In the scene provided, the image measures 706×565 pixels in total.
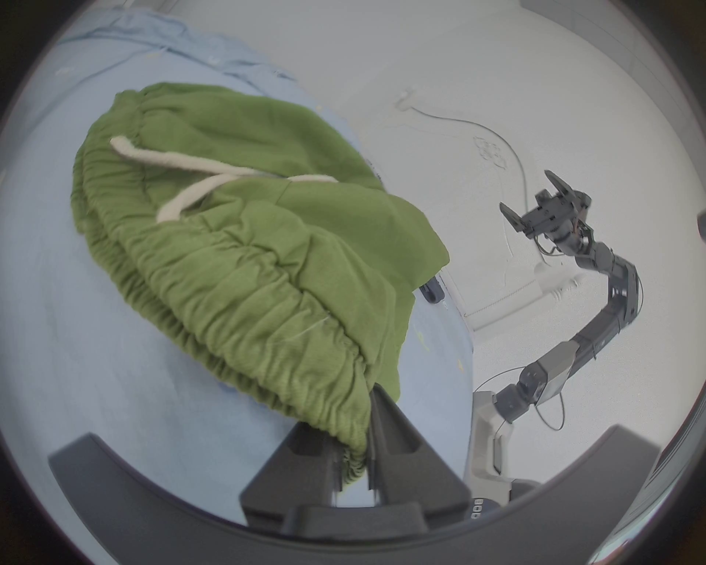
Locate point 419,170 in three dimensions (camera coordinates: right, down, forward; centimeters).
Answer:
(34.4, -58.4, 87.4)

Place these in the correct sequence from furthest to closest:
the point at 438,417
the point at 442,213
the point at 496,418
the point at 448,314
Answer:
the point at 442,213, the point at 448,314, the point at 496,418, the point at 438,417

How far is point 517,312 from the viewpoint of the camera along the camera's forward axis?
2.161 feet

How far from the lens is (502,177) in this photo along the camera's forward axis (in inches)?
25.70

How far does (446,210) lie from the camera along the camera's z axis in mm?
812

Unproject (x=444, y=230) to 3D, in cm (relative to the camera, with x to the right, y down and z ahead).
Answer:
(42.5, -24.3, 82.1)

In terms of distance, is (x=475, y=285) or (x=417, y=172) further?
(x=417, y=172)

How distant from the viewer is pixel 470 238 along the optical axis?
29.91 inches

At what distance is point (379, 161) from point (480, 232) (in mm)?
695

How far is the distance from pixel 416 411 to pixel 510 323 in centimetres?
77.1

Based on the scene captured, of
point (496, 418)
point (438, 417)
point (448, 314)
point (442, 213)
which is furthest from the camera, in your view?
point (442, 213)

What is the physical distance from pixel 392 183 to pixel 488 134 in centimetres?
57.4

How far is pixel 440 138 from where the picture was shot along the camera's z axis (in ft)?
2.62

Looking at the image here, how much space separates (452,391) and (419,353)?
0.423ft

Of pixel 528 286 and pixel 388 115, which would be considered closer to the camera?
pixel 528 286

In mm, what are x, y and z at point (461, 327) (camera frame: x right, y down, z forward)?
(397, 165, 637)

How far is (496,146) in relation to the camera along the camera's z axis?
64.5 cm

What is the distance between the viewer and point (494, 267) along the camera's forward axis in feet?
2.32

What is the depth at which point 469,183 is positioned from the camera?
0.74 m

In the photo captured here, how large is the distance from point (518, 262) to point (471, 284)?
0.23 metres

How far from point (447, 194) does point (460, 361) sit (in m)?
0.75

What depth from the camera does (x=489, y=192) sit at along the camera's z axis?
0.69m

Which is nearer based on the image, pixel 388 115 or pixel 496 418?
pixel 496 418
